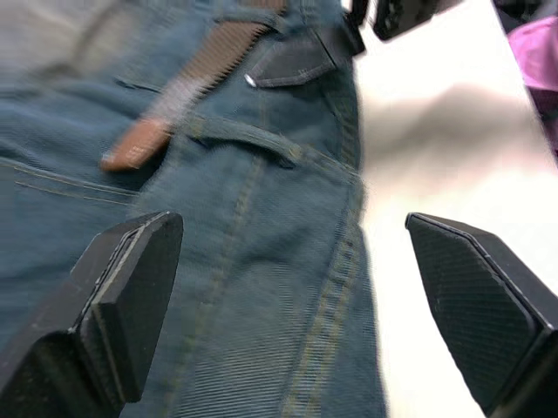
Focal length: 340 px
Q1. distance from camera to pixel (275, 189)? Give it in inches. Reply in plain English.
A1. In camera coordinates, pixel (275, 189) has a depth of 7.4in.

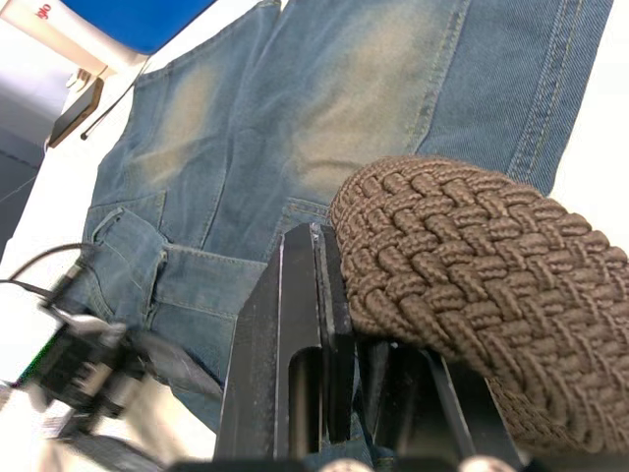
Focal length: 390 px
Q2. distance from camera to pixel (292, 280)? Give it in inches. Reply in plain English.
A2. In camera coordinates, pixel (292, 280) has a depth of 2.6in.

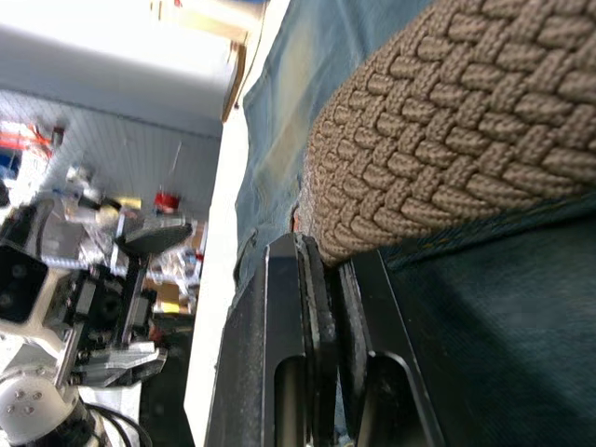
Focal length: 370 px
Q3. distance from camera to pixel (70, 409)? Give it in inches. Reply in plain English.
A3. In camera coordinates, pixel (70, 409) has a depth of 10.8in.

